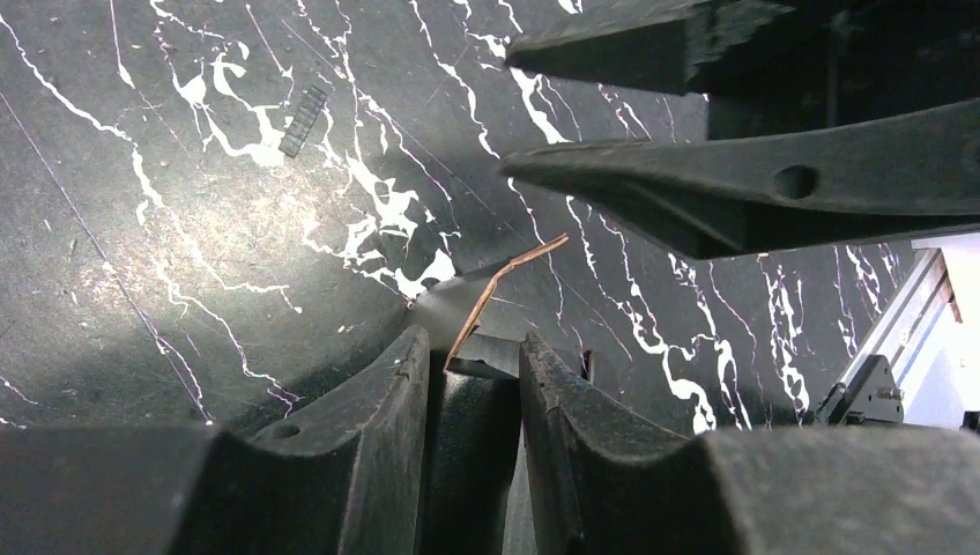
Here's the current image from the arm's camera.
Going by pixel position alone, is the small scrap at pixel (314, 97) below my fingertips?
No.
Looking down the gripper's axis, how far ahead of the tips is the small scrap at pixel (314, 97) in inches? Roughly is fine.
Roughly 4 inches.
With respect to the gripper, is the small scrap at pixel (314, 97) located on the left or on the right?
Left.
